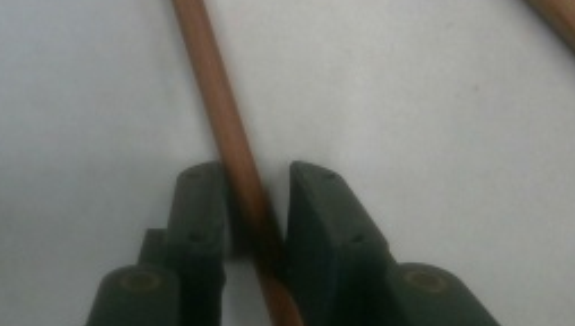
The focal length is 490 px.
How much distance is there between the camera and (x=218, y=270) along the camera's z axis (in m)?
0.068

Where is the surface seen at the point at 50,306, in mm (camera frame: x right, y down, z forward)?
(-54, 33, 105)

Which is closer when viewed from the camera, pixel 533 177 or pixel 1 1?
pixel 1 1

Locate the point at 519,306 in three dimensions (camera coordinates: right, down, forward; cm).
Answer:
(5.4, 3.4, 12.4)

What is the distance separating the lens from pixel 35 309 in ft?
0.344

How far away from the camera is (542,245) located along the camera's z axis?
0.123 metres

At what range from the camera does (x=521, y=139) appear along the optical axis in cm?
11.9

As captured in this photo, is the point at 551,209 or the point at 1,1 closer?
the point at 1,1

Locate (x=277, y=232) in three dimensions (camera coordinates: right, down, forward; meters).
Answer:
(-0.002, 0.013, 0.095)

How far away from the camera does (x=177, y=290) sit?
62 mm

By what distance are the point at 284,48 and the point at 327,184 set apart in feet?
0.119

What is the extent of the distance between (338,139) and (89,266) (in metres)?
0.063

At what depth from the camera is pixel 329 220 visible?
2.97 inches

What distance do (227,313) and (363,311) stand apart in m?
0.043

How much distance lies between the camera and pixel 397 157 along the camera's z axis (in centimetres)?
11.4

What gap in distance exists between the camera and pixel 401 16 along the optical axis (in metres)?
0.111

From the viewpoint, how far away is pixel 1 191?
100 mm

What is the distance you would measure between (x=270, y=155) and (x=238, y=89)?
0.052 feet

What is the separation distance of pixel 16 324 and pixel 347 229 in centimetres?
8.2
